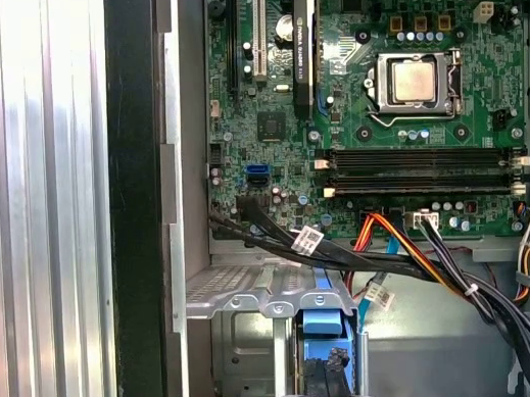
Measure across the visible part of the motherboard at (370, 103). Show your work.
True size ~ 24.3 cm
Edges: (208, 103), (524, 103)
Size in pixels = 524 - 208 = 316 px
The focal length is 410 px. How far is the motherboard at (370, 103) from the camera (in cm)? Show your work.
Distance from the camera = focal length * true size / size in pixels = 410 * 24.3 / 316 = 31.5 cm
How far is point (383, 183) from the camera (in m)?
0.303
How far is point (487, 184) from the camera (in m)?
0.305
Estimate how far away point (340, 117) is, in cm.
30.8
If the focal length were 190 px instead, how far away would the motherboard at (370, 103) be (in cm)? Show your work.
Distance from the camera = focal length * true size / size in pixels = 190 * 24.3 / 316 = 14.6 cm
